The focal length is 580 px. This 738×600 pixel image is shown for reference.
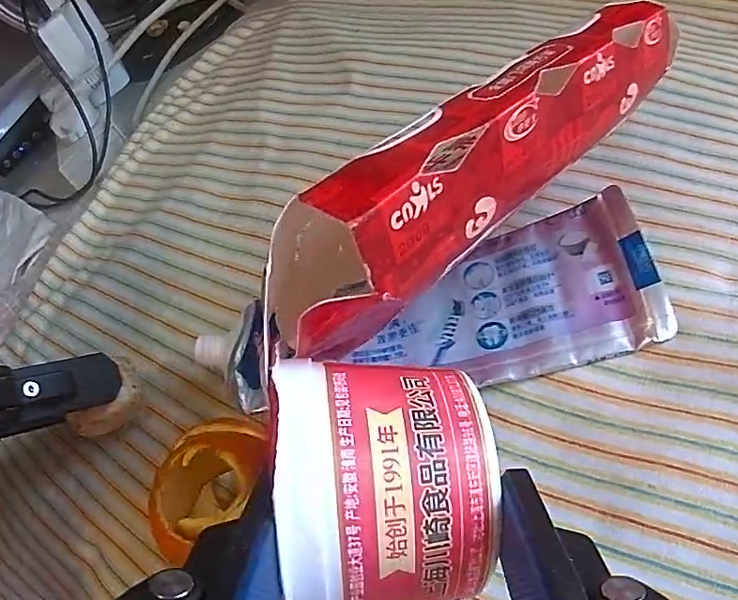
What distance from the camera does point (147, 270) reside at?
0.283 metres

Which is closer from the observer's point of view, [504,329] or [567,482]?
[567,482]

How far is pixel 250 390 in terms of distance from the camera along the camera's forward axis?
7.66 inches

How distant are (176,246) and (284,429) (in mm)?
206

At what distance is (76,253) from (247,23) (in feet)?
0.705

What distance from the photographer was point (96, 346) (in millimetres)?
271

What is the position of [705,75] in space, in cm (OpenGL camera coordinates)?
(16.1, 11.1, -23.1)

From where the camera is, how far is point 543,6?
0.981 ft

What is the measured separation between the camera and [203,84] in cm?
38.1

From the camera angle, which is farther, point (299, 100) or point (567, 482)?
point (299, 100)

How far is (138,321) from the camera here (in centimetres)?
26.9

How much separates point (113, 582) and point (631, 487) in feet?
0.638

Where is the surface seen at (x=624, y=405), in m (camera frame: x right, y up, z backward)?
(0.079, -0.032, -0.165)

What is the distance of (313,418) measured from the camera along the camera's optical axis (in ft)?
0.345

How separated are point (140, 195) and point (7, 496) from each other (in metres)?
0.193

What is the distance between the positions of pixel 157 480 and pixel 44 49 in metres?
0.357

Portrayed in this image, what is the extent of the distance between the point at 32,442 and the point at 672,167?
1.065 ft

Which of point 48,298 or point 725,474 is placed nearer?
point 725,474

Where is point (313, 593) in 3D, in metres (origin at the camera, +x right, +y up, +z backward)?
(-0.010, -0.052, -0.093)

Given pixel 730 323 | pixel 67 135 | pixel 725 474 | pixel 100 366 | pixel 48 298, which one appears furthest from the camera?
pixel 67 135

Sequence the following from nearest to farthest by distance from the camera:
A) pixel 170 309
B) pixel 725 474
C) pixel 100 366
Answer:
pixel 725 474, pixel 100 366, pixel 170 309

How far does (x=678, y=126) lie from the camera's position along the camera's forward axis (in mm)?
220

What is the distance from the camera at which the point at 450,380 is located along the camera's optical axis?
0.119 meters
